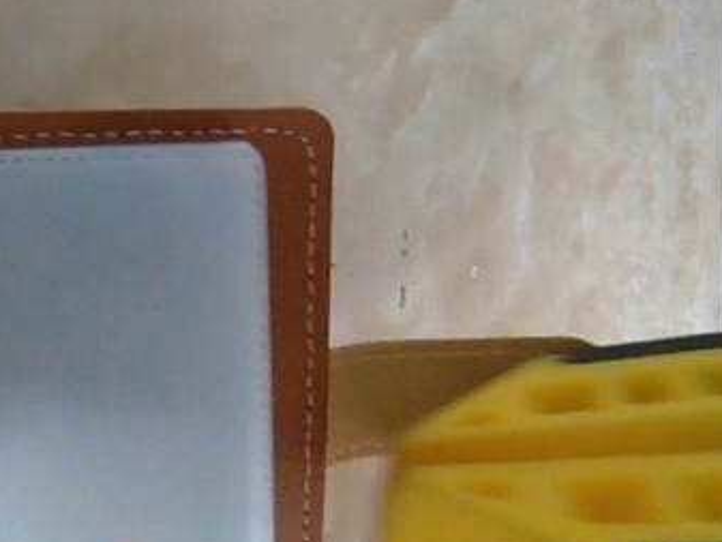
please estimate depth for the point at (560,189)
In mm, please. ~309 millimeters.
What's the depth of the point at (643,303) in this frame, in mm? ~399 millimeters.
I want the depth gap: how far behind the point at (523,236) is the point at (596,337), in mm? ~67 millimeters.
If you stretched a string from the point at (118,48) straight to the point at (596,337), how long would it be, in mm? ~258 millimeters.
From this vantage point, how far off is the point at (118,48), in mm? ~144 millimeters.
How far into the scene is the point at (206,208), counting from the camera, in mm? ~107 millimeters.
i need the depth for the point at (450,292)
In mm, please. ~251 millimeters.
